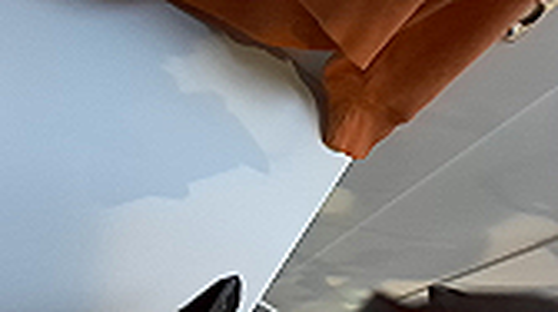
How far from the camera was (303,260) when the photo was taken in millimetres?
623
